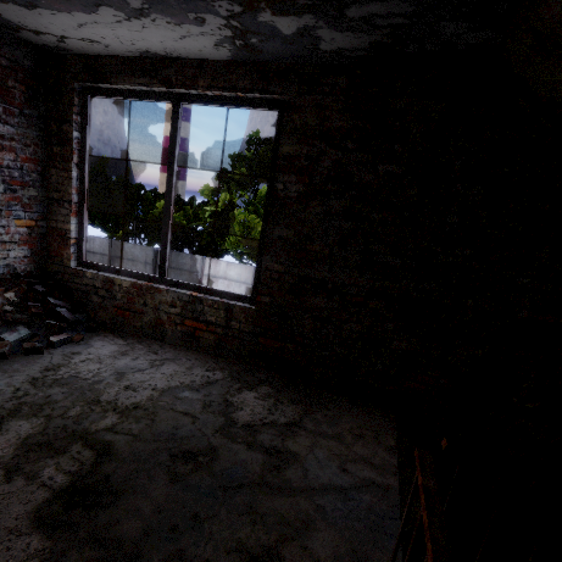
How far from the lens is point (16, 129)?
444 cm

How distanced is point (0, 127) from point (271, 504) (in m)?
4.72

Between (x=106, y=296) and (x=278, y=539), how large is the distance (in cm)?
383

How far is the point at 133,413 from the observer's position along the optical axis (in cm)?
309

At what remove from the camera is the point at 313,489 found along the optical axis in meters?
2.57

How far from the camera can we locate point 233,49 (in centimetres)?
391

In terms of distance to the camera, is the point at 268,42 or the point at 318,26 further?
the point at 268,42

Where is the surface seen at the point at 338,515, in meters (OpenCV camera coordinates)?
(0.36, 1.49, 2.38)

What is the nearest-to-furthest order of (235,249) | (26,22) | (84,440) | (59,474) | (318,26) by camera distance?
(59,474)
(84,440)
(318,26)
(26,22)
(235,249)

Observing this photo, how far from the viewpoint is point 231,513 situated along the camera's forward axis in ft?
7.27

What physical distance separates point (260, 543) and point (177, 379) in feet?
6.84

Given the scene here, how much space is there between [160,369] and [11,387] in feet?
4.42

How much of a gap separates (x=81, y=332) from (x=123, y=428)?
7.30 feet

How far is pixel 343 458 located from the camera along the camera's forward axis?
2994mm

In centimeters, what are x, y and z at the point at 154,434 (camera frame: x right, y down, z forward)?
(-99, 119, 286)

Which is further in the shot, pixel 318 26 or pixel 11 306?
pixel 11 306

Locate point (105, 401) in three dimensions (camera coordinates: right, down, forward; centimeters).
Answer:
(-153, 105, 320)

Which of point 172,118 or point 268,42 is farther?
point 172,118

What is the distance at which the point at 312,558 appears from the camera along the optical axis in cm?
201

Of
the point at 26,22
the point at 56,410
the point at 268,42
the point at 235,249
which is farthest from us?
the point at 235,249

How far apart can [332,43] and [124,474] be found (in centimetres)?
372

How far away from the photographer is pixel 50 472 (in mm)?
2267

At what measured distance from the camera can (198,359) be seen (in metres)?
4.47
